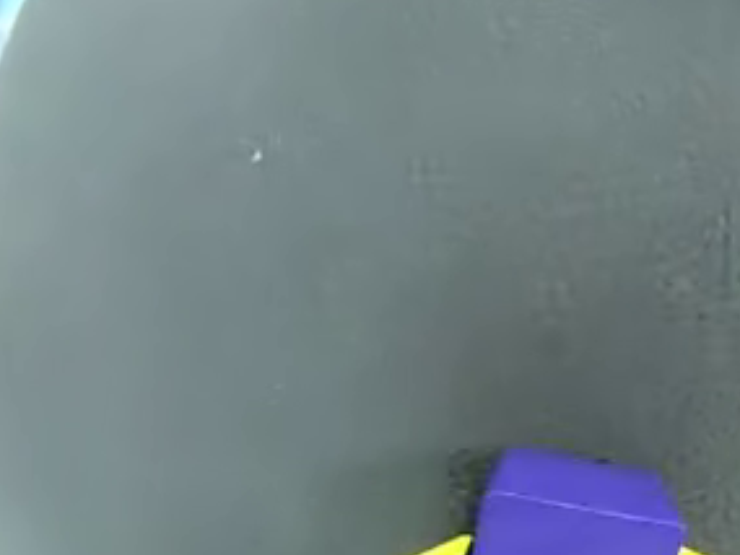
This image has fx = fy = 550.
depth at the spot at pixel <305, 400> - 113 millimetres
the spot at pixel <357, 348> camera distance - 111 millimetres
the spot at pixel <112, 504> distance from viewpoint - 130 millimetres
depth of the spot at pixel <497, 125> - 106 millimetres
range to the spot at pixel <209, 343> - 122 millimetres
the spot at pixel <357, 348> to the spot at pixel <271, 99> dist - 61 millimetres
sensor-to-spot at pixel <289, 527> distance - 113 millimetres
range the spot at pixel <112, 504> to the spot at pixel <305, 400> - 71 millimetres
